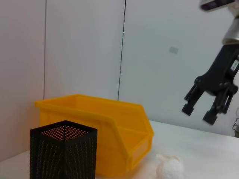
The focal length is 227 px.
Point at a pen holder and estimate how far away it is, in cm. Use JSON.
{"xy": [64, 153], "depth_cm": 29.8}
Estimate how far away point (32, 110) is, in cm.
51.6
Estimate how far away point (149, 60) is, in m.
0.84
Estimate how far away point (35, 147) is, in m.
0.33
